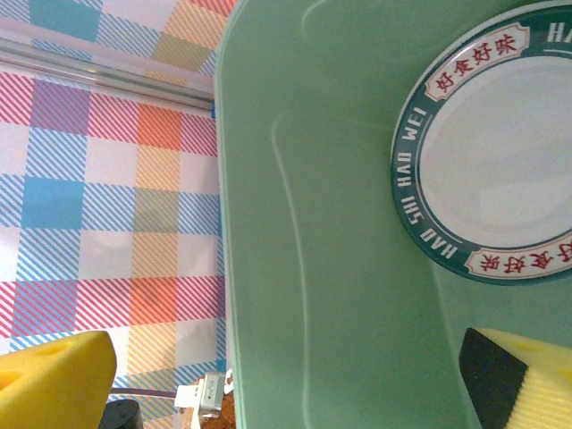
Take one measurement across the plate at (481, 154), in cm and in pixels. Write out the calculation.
Real size: about 18.4 cm
Edges: (481, 25), (481, 281)
Size in pixels = 281 - 25 = 256 px
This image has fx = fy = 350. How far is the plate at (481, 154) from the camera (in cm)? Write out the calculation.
Depth = focal length * real size / size in pixels = 350 * 18.4 / 256 = 25.2 cm
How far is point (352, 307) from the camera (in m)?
0.259
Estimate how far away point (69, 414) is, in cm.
7.5
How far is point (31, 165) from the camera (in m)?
0.591
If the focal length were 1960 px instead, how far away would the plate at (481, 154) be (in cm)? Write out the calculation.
Depth = focal length * real size / size in pixels = 1960 * 18.4 / 256 = 140.9 cm
